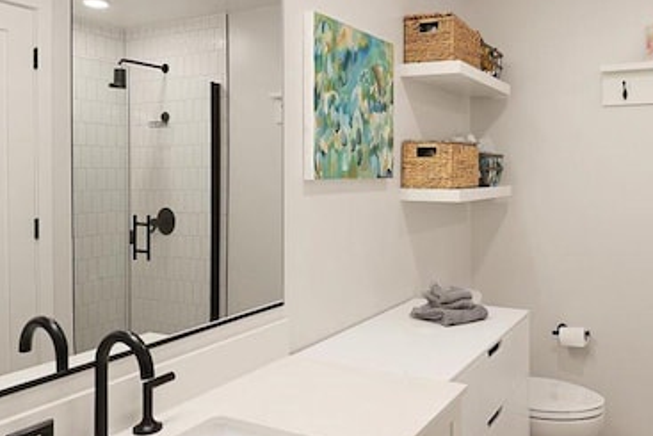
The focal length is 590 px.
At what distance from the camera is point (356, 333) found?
6.83 feet

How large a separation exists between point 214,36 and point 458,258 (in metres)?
1.85

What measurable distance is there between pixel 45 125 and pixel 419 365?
1097 mm

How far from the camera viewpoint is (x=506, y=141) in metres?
3.05

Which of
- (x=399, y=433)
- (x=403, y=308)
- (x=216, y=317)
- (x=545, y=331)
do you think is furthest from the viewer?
(x=545, y=331)

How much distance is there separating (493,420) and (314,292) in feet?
2.33

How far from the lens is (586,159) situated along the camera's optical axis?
2.81m

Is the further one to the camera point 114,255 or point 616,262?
point 616,262

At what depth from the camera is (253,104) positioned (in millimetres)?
1744

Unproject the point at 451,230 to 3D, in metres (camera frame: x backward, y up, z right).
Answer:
(-2.96, -0.06, 0.64)

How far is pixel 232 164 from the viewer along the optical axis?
172 cm

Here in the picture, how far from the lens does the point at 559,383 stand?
268cm

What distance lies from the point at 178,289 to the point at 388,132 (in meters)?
1.08

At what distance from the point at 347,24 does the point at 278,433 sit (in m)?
1.38

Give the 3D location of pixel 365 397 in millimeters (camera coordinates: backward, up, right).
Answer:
(-1447, -427, 100)

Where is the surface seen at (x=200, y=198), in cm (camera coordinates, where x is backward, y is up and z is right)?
(-167, 6, -33)

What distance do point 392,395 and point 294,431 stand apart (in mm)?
267

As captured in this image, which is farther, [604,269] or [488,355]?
[604,269]

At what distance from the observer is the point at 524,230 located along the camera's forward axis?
9.90 ft

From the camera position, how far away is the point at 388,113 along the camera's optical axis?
7.57ft

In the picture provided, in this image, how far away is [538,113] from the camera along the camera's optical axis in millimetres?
2931

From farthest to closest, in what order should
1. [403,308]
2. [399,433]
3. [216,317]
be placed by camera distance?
[403,308] > [216,317] > [399,433]
